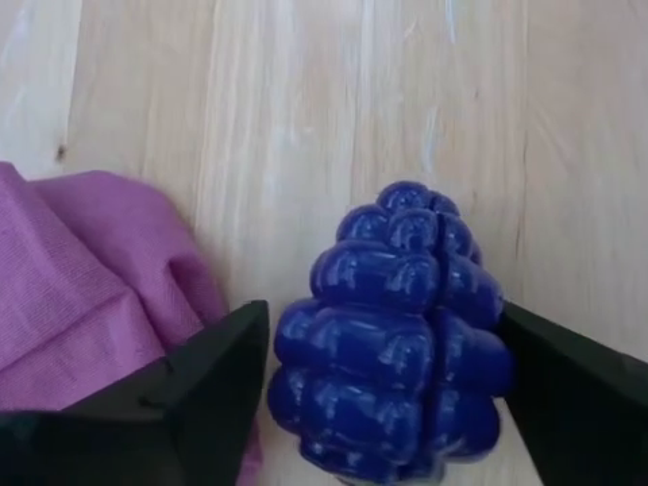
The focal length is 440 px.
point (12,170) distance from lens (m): 0.115
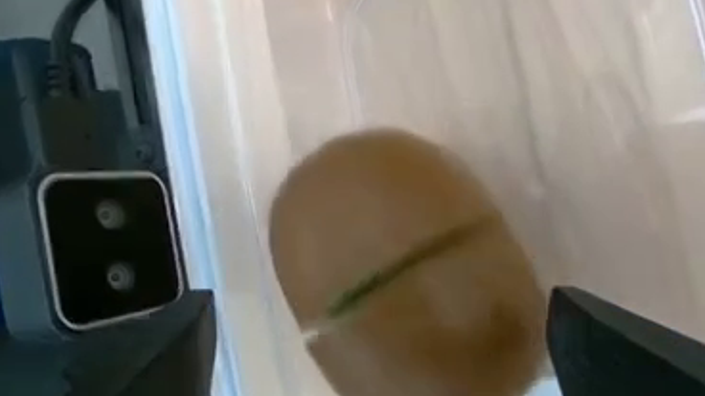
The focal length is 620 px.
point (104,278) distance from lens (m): 0.165
